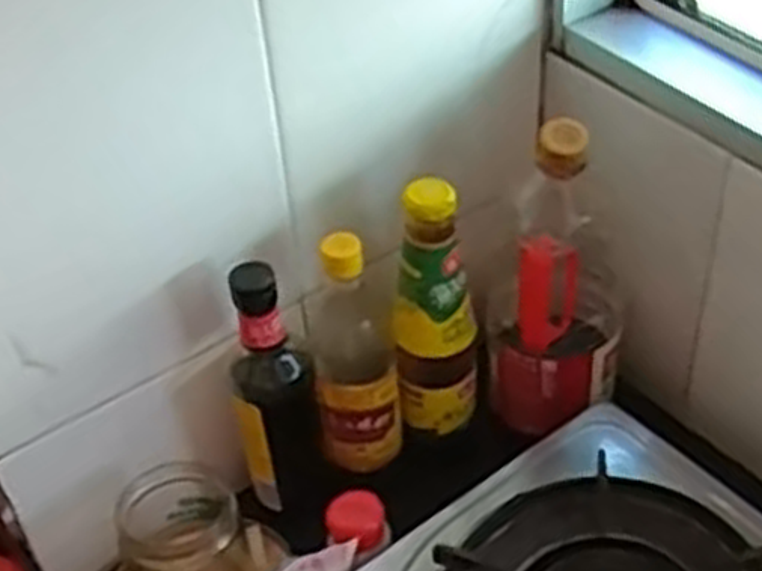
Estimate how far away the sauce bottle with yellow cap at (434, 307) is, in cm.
85.0
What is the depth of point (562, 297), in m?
0.806
